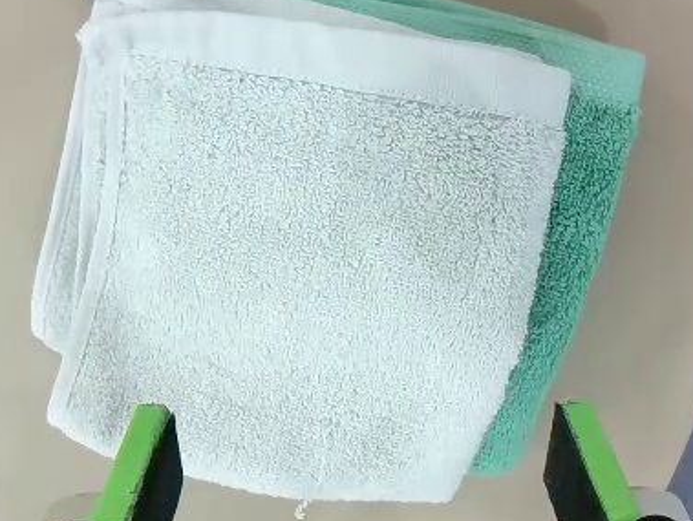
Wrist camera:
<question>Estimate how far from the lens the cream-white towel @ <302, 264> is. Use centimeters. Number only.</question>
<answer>21.2</answer>
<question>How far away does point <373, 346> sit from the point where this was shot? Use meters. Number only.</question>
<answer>0.216</answer>
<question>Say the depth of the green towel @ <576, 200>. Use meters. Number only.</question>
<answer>0.219</answer>
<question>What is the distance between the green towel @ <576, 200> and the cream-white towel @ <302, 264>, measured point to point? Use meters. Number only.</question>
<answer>0.096</answer>
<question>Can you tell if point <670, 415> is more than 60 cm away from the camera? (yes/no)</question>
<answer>no</answer>
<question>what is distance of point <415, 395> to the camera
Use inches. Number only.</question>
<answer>8.6</answer>
